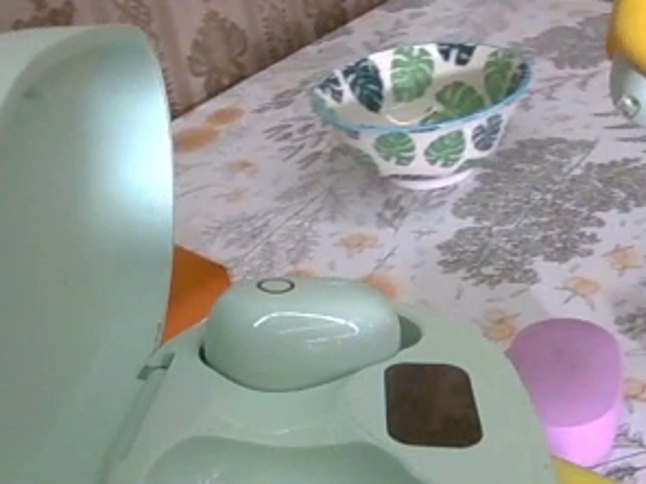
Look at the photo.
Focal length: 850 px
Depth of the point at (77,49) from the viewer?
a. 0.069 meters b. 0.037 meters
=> a
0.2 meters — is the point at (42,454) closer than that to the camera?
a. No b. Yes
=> b
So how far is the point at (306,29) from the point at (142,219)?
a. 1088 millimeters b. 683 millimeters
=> b
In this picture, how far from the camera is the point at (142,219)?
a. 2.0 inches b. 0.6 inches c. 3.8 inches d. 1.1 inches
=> c
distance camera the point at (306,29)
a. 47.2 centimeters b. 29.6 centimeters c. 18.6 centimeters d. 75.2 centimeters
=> d
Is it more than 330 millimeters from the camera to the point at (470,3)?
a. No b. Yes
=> b
